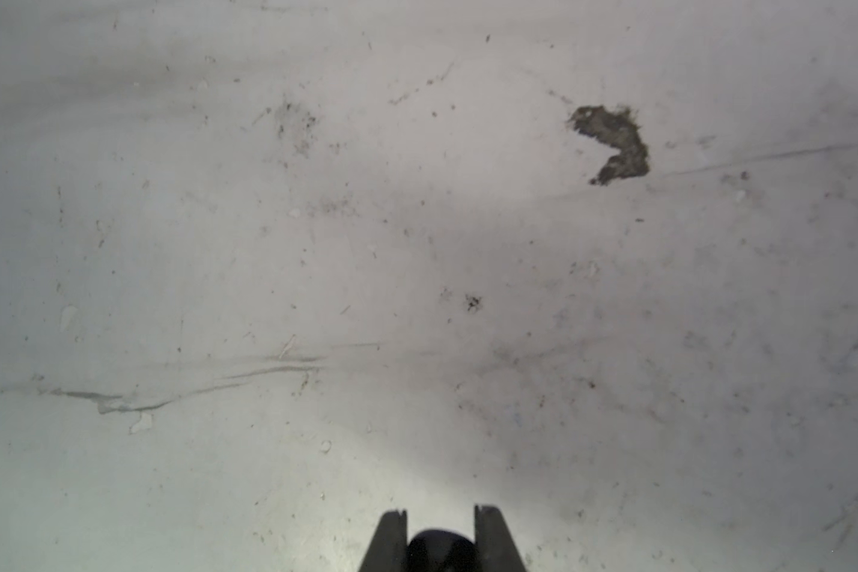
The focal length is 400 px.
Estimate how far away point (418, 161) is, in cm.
15.4
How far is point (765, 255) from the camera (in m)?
0.134
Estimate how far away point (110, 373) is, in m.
0.164
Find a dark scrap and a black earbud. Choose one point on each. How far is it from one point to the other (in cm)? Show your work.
Dark scrap: pixel (616, 143), depth ≈ 14.4 cm
Black earbud: pixel (438, 557), depth ≈ 8.3 cm
Offset in the image plane ≈ 12.0 cm
Depth offset = 14.4 − 8.3 = 6.1 cm
Straight-line distance = √(offset in the image plane² + depth offset²) = √(12.0² + 6.1²) = 13.5 cm
